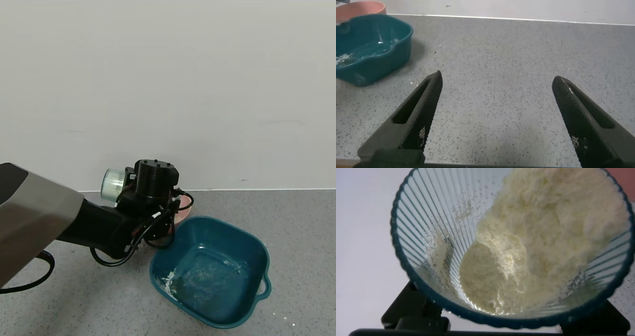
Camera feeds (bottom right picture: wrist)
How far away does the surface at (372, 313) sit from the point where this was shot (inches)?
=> Maybe 15.7in.
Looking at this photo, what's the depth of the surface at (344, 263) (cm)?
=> It's 39.3cm away.
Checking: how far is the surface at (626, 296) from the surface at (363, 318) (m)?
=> It comes to 0.591m.
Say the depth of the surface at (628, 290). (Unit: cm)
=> About 23.9cm.
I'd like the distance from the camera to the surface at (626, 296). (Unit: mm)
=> I'd say 251mm.
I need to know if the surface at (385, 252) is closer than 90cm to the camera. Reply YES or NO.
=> YES.
